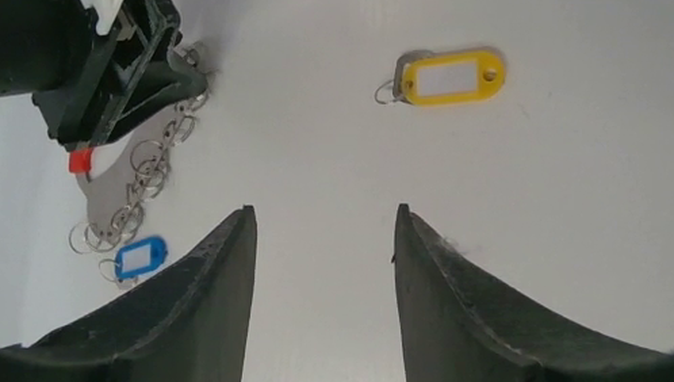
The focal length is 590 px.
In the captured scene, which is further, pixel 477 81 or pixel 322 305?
pixel 322 305

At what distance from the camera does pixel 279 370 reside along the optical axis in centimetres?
32.9

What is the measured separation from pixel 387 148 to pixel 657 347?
0.466 feet

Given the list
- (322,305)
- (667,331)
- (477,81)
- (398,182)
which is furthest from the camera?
(322,305)

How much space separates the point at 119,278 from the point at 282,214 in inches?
5.79

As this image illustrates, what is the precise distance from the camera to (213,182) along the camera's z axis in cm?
35.6

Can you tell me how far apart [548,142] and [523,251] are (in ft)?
0.157

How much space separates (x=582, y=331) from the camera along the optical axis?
0.256 ft

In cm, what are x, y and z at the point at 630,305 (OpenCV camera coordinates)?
(11.6, 4.5, 23.3)

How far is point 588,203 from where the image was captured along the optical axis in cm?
24.1

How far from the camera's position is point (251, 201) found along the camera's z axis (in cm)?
34.0

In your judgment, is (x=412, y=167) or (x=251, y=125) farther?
(x=251, y=125)

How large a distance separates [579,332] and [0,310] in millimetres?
527

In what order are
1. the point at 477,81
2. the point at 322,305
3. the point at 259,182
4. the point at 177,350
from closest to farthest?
the point at 177,350 → the point at 477,81 → the point at 322,305 → the point at 259,182

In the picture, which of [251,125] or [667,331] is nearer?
[667,331]

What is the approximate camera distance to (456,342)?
0.255 ft

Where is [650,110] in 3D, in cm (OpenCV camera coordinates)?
(12.3, -3.2, 22.8)

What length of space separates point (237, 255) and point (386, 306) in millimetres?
187

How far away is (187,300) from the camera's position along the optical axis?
88 millimetres

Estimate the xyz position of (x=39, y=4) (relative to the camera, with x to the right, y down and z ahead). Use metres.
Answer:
(-0.126, -0.079, 0.240)

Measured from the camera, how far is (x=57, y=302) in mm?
446

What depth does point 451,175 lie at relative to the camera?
273 millimetres

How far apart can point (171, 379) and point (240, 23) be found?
30.5 centimetres
